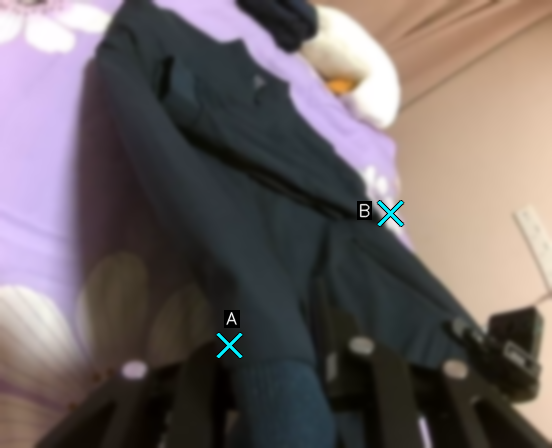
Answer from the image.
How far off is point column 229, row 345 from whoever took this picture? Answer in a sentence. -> I'd say 3.1 inches.
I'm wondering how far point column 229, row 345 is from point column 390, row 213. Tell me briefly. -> ~34.8 inches
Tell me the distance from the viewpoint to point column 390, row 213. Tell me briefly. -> Around 34.8 inches.
